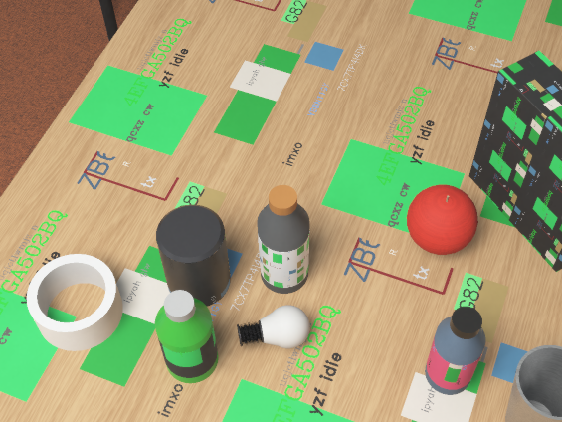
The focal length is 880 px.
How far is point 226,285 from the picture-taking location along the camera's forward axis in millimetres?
1014

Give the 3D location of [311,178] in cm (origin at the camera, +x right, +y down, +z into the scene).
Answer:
(3.9, -4.1, 111.8)

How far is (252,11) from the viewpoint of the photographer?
1286 millimetres

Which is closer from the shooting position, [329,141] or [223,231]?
[223,231]

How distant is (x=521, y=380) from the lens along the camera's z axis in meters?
0.90

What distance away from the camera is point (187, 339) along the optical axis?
888 mm

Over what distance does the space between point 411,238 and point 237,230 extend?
0.21m

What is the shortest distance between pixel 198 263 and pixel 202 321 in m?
0.07

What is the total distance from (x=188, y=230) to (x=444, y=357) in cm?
29.8

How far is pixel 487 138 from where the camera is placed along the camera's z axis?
1036 millimetres

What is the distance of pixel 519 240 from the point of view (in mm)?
1063

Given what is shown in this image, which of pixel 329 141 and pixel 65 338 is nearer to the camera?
pixel 65 338

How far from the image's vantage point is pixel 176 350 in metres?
0.90

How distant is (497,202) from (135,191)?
450 millimetres

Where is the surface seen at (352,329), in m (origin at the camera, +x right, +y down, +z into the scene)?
(0.081, 0.135, 1.000)

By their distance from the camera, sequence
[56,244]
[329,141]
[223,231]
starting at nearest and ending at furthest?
1. [223,231]
2. [56,244]
3. [329,141]

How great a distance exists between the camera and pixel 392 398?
37.57 inches

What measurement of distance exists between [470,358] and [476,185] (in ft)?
0.97

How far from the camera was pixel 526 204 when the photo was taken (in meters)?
1.03

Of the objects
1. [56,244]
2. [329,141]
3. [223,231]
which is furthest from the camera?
[329,141]

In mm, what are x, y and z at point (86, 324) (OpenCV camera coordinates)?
(-211, 123, 955)

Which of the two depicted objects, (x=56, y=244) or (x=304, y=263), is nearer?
(x=304, y=263)

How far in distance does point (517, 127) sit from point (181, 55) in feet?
1.64
